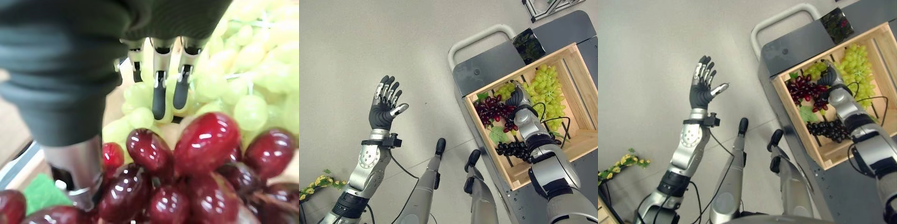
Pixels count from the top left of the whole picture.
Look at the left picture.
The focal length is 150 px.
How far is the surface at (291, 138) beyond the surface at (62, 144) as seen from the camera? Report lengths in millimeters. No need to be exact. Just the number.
40

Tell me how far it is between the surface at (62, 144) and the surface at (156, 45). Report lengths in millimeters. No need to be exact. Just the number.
100

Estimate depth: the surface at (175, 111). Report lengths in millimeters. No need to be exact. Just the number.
167

